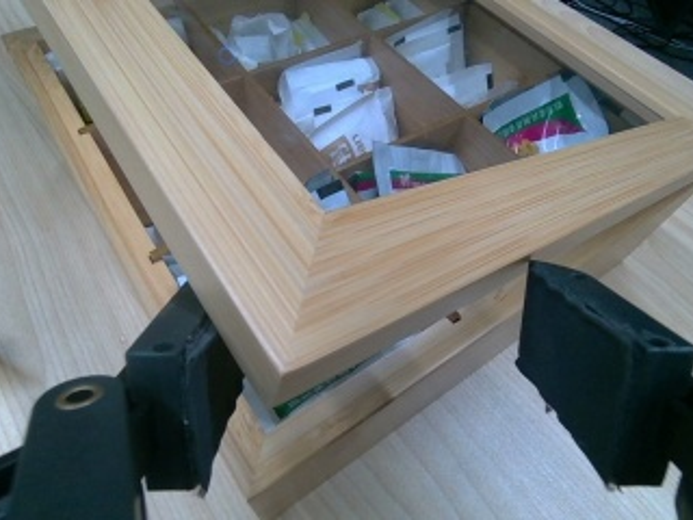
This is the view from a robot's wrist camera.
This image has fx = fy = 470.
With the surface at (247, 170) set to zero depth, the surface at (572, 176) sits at forty-four millimetres.
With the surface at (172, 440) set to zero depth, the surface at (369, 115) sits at one hundred fifty-seven millimetres.
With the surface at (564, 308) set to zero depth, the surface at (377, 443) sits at one hundred fourteen millimetres.
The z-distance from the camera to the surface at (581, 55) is two hundred thirty-three millimetres.
